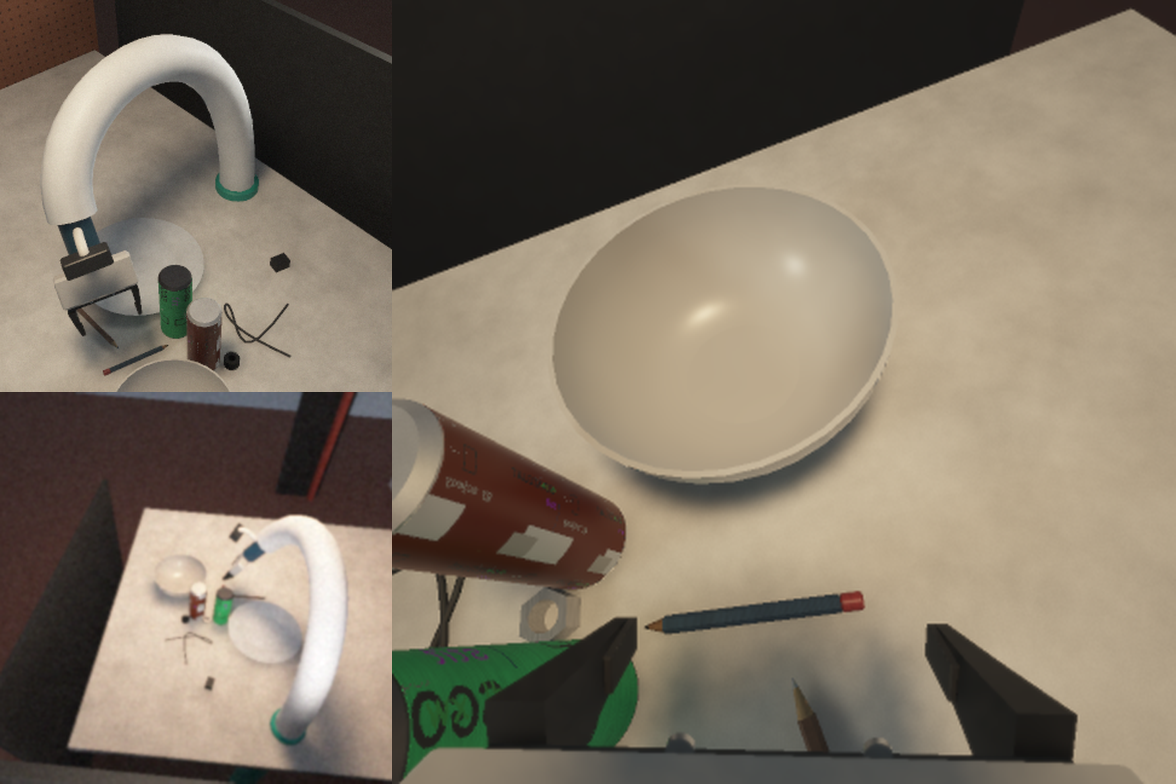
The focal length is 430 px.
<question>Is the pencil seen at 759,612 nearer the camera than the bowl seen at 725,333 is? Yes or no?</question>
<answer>yes</answer>
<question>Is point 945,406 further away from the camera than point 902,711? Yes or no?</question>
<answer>yes</answer>
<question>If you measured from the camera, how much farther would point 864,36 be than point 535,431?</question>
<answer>~21.7 cm</answer>
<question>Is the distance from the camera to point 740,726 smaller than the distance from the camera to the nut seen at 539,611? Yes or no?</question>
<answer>yes</answer>
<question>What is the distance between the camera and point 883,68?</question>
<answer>~54.1 cm</answer>
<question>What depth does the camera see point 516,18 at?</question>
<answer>~39.8 cm</answer>
